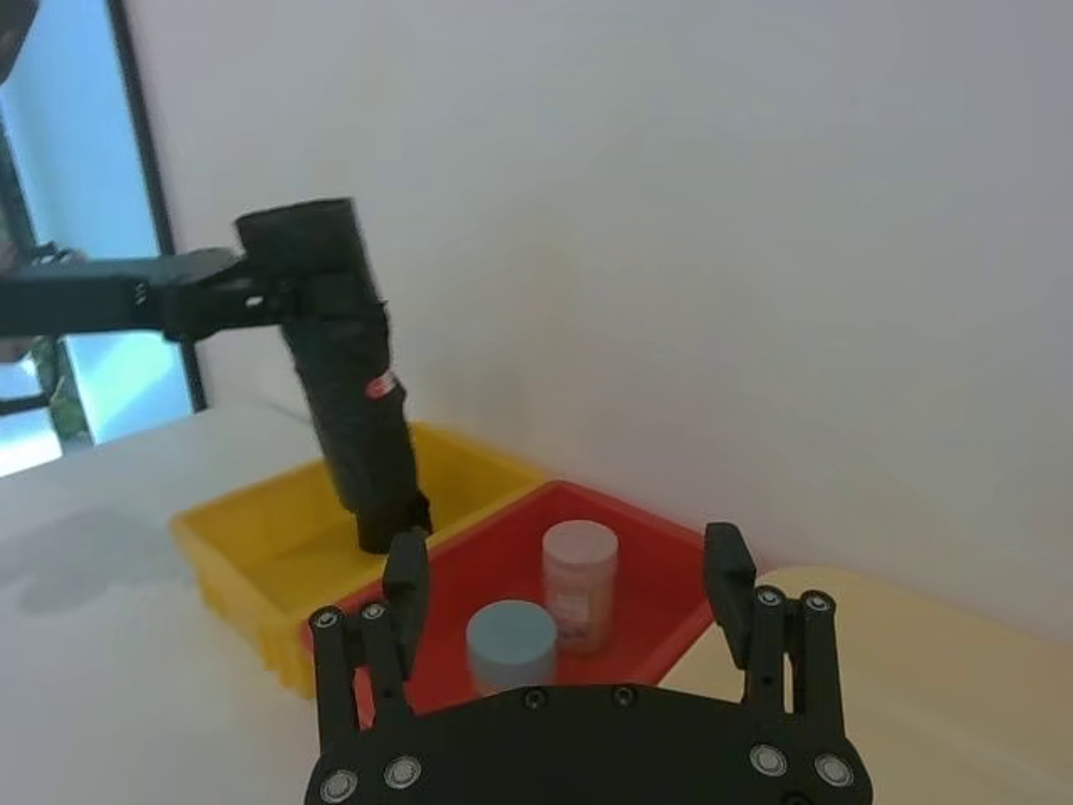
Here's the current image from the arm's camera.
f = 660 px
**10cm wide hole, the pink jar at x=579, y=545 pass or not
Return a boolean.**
true

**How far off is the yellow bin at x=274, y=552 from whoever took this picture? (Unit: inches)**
It's 22.0in away.

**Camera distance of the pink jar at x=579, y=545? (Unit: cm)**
Around 43.8cm.

